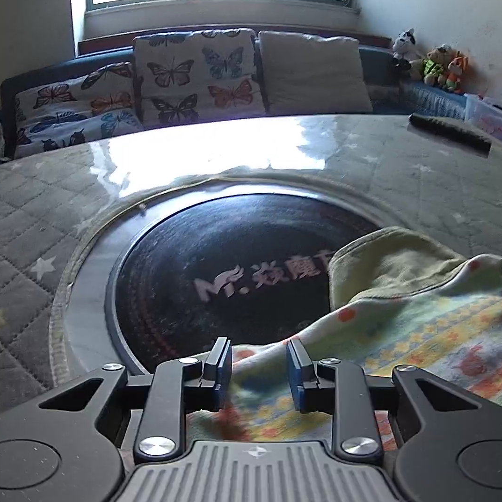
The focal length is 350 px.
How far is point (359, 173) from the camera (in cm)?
37.9
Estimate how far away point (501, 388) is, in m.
0.14
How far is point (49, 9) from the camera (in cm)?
117.7
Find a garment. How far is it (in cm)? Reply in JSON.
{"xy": [467, 345], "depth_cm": 16.5}
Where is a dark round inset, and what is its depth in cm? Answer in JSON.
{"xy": [219, 261], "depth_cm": 26.0}
